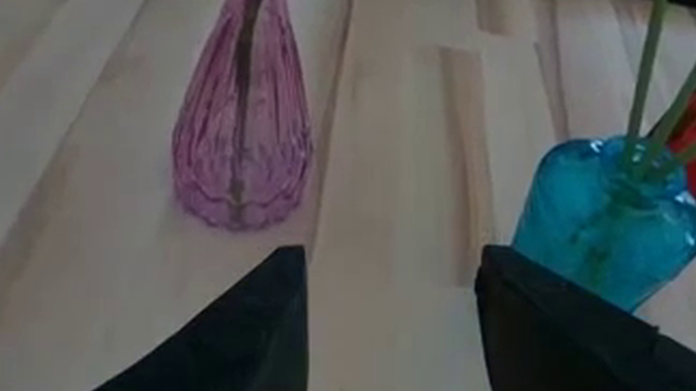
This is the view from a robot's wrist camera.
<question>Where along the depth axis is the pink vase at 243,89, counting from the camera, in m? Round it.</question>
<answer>0.30 m.</answer>
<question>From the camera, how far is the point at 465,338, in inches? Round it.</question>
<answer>12 in.</answer>
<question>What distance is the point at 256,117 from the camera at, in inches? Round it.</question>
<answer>12 in.</answer>
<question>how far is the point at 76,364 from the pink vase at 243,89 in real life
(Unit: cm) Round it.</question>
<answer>13 cm.</answer>
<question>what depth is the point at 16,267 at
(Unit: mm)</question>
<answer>299 mm.</answer>
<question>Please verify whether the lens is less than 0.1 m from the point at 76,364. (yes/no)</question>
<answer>No.</answer>
